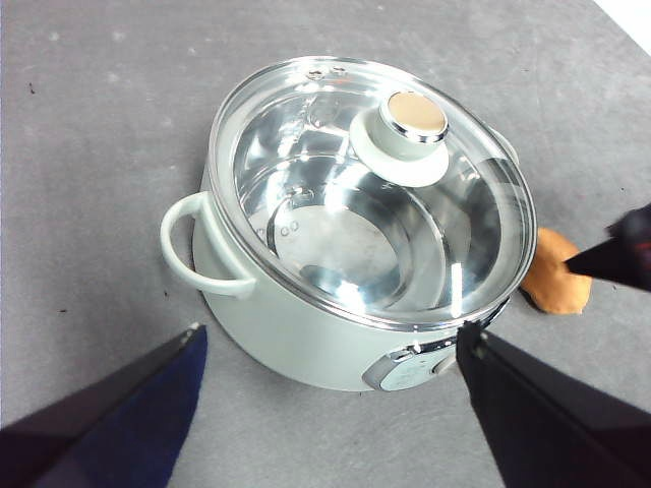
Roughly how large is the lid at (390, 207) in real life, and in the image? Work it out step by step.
Real size ≈ 23.5 cm
Edge pixels: (223, 104), (517, 285)
Apparent size = √((517 − 223)² + (285 − 104)²) = 345 px
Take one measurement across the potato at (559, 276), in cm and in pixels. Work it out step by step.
Real size ≈ 7.5 cm
Edge pixels: (547, 313), (570, 243)
Apparent size = √((570 − 547)² + (313 − 243)²) = 74 px
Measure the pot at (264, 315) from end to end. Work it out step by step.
Real size ≈ 22.2 cm
Edge pixels: (213, 125), (485, 325)
Apparent size = √((485 − 213)² + (325 − 125)²) = 338 px
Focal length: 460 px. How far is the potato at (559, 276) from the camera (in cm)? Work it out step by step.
Depth = focal length × real size ÷ apparent size = 460 × 7.5 ÷ 74 = 46.6 cm
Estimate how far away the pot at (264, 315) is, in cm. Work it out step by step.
Depth = focal length × real size ÷ apparent size = 460 × 22.2 ÷ 338 = 30.2 cm
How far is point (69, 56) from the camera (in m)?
0.50
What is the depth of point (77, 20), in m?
0.53
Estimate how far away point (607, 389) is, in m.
0.45
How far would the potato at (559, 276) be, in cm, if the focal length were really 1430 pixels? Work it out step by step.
Depth = focal length × real size ÷ apparent size = 1430 × 7.5 ÷ 74 = 144.9 cm
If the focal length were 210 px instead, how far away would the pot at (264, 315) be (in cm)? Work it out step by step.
Depth = focal length × real size ÷ apparent size = 210 × 22.2 ÷ 338 = 13.8 cm
